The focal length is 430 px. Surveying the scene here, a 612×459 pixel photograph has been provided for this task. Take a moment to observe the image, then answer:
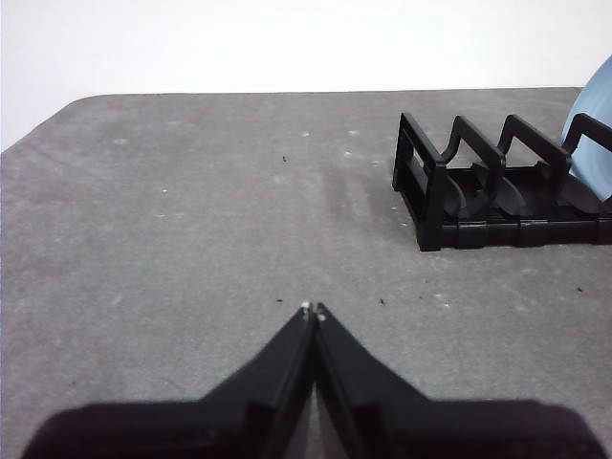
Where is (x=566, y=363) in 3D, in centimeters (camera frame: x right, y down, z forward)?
(15.3, 8.1, 26.4)

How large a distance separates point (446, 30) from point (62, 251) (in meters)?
0.665

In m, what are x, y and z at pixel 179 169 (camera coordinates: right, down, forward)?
(-0.150, -0.068, 0.488)

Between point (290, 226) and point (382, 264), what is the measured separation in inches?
3.68

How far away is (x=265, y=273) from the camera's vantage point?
0.334 metres

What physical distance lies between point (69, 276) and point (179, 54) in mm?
506

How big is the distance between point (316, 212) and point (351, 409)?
0.342 metres

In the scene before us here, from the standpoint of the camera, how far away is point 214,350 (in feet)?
0.888

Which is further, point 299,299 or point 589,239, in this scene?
point 589,239

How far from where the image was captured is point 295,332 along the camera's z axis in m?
0.108

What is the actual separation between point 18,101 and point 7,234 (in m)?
0.476

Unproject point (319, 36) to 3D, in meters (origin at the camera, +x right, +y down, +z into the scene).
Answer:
(0.011, -0.319, 0.718)

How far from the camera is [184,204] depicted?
423 millimetres

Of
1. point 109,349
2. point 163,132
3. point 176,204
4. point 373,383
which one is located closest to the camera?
point 373,383

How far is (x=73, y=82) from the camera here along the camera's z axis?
72.4 centimetres

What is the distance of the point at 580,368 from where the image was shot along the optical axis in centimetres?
26.0

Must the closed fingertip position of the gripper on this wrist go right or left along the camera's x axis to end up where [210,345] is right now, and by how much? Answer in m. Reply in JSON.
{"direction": "left", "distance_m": 0.064}

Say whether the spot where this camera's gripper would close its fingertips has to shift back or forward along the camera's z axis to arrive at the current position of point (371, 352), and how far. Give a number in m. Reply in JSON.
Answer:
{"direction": "forward", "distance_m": 0.138}

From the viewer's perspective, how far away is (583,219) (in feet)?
1.200

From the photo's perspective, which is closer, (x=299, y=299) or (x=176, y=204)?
(x=299, y=299)

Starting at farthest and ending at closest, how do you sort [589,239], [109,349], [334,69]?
[334,69] → [589,239] → [109,349]

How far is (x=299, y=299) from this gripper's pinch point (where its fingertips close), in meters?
0.179

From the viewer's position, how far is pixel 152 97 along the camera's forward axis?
72.8cm

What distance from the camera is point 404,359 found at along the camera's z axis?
10.49 inches

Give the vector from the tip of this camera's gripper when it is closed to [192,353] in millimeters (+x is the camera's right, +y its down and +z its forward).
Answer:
(-74, 49, 135)

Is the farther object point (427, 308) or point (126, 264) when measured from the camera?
point (126, 264)

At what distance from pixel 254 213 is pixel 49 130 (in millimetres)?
373
